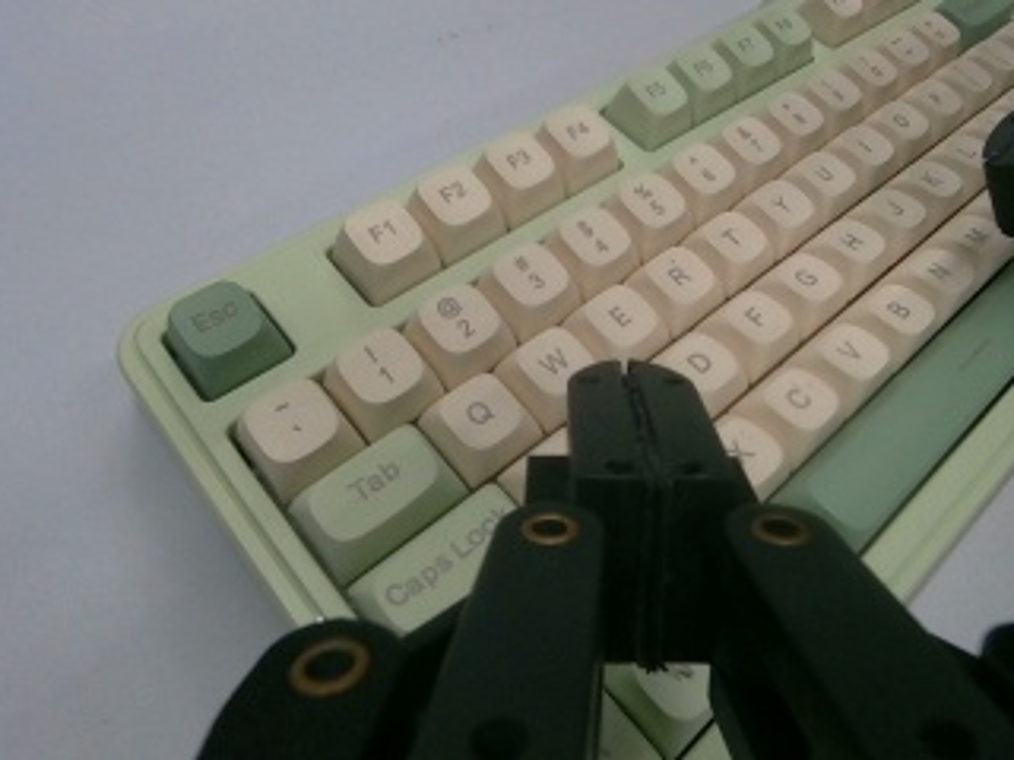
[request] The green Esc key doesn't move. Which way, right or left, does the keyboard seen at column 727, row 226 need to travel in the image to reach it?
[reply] left
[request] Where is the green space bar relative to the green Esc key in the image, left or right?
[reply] right
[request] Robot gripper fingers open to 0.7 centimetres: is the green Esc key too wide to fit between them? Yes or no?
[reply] Yes.
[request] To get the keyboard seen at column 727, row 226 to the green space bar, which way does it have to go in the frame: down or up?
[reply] down
